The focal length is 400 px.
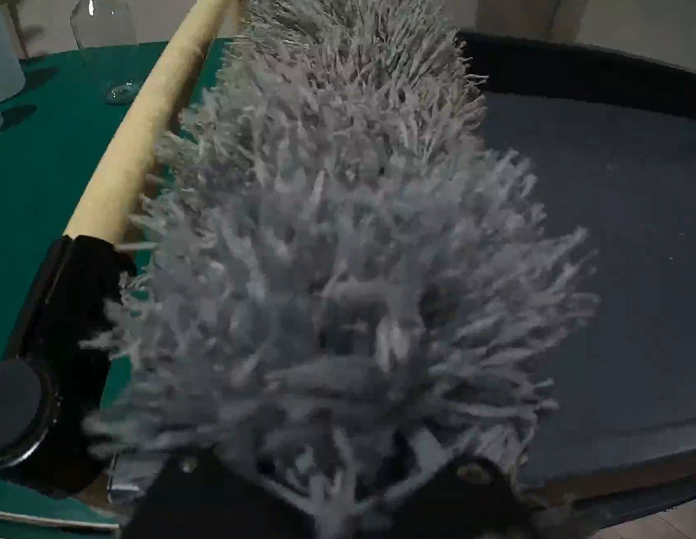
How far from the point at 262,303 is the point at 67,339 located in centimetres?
7.5

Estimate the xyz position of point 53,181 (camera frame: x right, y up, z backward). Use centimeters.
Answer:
(-26.6, 8.0, -32.8)

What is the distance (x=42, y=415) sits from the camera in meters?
0.085

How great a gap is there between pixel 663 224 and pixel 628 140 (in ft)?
0.378

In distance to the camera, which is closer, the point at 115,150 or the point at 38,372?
the point at 38,372

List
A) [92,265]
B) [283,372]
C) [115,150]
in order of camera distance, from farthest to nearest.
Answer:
1. [115,150]
2. [92,265]
3. [283,372]

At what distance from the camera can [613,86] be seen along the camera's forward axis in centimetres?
37.4

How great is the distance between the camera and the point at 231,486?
67 mm

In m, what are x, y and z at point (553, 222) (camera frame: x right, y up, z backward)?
(0.141, 0.032, -0.271)

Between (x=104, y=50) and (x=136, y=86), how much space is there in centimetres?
5.3

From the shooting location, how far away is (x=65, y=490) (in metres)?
0.095

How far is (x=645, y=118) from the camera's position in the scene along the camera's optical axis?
38.4 centimetres

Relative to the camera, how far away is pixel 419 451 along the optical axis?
7.2cm

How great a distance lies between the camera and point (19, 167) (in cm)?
34.0

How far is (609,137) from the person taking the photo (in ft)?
1.150

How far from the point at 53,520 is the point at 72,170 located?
29.9 centimetres

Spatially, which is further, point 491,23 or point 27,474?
point 491,23
